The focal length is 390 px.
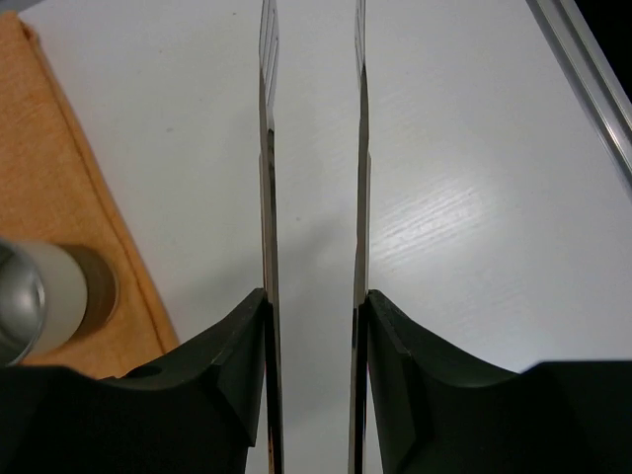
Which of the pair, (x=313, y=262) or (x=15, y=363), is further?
(x=313, y=262)

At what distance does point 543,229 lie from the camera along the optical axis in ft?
0.898

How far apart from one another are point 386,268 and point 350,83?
13.8 centimetres

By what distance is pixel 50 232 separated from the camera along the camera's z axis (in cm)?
29.1

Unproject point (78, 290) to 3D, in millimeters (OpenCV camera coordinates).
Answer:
(-150, 30, 235)

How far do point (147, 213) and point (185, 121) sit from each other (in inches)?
2.93

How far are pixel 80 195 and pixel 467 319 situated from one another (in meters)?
0.296

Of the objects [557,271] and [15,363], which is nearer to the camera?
[15,363]

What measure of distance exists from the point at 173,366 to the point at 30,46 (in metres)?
0.329

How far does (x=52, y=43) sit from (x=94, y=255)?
0.171 m

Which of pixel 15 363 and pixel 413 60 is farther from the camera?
pixel 413 60

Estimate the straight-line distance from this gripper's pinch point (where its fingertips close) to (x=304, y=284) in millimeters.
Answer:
133

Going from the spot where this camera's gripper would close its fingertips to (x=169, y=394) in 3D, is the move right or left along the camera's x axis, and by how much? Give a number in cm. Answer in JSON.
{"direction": "left", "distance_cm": 1.8}

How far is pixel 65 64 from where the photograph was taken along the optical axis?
0.972ft

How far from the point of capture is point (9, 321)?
253 millimetres

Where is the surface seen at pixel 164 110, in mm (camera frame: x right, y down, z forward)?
(-120, -99, 291)

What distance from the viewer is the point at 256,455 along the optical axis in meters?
0.280

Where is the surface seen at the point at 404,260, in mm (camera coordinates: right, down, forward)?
(58, 13, 278)

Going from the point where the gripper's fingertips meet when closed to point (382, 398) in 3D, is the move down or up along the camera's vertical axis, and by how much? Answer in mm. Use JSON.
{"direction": "down", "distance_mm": 23}

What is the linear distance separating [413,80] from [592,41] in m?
0.131

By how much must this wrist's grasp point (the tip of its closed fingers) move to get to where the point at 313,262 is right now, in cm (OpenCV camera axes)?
(-0.4, -0.7, 13.3)

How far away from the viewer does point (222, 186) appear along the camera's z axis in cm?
28.7

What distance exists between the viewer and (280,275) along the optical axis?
0.926 feet

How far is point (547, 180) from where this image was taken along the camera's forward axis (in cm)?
27.5

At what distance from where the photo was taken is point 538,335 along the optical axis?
0.271 meters
